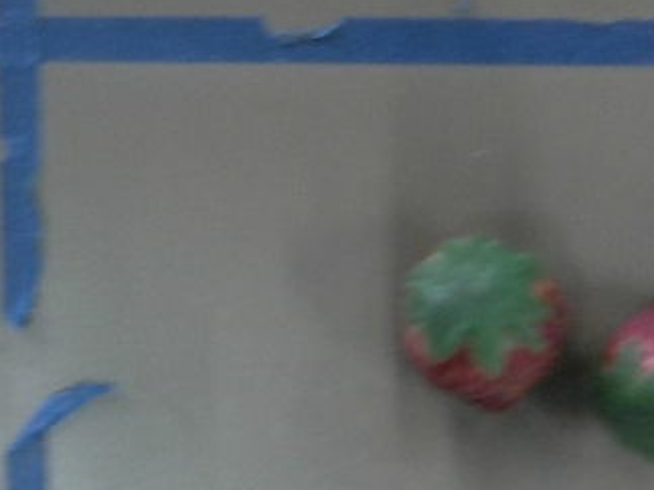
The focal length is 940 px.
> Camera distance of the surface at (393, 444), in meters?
0.206 meters
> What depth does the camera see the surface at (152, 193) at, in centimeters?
20.4 centimeters
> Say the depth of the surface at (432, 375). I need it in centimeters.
18.2 centimeters
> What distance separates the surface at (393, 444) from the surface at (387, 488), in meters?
0.010 meters
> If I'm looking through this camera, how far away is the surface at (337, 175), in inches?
8.0 inches
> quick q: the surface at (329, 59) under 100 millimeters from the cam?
no
